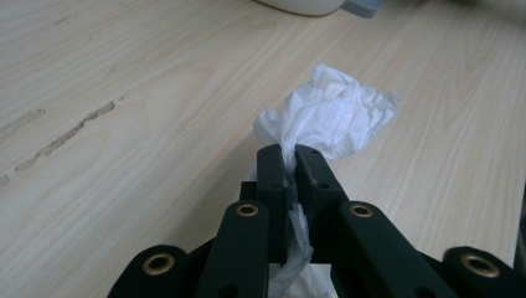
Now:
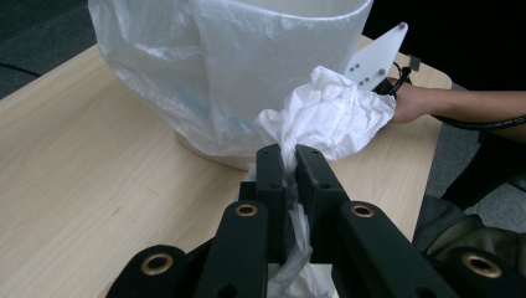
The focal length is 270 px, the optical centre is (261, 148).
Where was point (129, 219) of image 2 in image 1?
[83, 34]
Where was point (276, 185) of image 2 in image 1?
on the gripper
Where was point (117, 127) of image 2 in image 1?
out of view
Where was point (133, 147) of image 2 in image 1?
out of view
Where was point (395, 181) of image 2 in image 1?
[497, 64]
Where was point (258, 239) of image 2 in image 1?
on the gripper
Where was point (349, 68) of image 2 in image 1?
out of view
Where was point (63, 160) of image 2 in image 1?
out of view
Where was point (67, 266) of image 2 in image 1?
out of view
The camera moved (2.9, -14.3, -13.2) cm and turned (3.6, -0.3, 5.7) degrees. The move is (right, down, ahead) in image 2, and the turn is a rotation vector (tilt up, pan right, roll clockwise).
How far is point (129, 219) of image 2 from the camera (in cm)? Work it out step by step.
Match in image 1: (83, 34)
Lens distortion: small
Corrected for the turn = (83, 34) rotated by (-3.6, 0.3, -5.7) degrees = (80, 71)
Shift in y = 71 − 219 = -148 px
Pixels from centre = 71 − 148 = -77 px
Depth = (focal length × move down − pixels from centre × move ahead) ÷ shift = (270 × (-14.3) − (-77) × (-13.2)) ÷ (-148) = (-3861 − 1016.4) ÷ (-148) = -4877.4 ÷ (-148) = 33.0 cm
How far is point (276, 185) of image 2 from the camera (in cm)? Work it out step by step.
Match in image 1: it moves with the camera, so can't triangulate
Depth ≈ 8.1 cm
